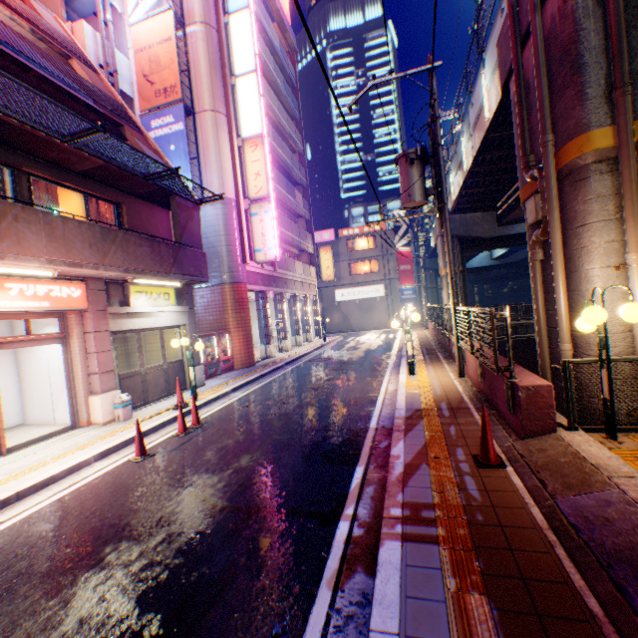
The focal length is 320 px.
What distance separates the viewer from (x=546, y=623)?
94.9 inches

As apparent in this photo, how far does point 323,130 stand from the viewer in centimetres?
6856

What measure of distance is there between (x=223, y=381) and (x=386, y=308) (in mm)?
28719

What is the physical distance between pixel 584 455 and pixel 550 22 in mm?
7527

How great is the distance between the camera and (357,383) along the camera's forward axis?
1174 centimetres

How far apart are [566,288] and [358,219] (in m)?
64.4

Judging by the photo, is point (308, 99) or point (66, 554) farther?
point (308, 99)

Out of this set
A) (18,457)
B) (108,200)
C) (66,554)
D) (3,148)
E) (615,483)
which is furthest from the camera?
(108,200)

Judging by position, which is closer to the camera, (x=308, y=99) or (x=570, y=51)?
(x=570, y=51)

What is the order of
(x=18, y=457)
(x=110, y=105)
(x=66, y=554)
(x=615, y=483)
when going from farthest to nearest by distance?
(x=110, y=105) > (x=18, y=457) > (x=66, y=554) > (x=615, y=483)

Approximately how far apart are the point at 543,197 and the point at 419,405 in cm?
518

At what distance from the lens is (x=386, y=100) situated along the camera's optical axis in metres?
64.8

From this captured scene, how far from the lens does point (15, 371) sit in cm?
995

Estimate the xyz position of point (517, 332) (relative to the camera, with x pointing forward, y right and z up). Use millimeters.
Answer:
(28141, 17544, -1187)

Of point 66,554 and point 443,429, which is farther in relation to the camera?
point 443,429

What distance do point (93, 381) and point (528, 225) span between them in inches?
476

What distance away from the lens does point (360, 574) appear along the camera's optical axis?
3.27 meters

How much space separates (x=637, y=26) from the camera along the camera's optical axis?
17.0 ft

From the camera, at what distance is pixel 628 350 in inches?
217

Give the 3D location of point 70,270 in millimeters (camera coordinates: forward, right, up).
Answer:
(7855, -6125, 1191)

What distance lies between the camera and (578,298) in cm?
600

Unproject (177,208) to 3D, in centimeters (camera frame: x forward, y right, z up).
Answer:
(1159, -512, 400)

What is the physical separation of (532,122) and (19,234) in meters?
11.2
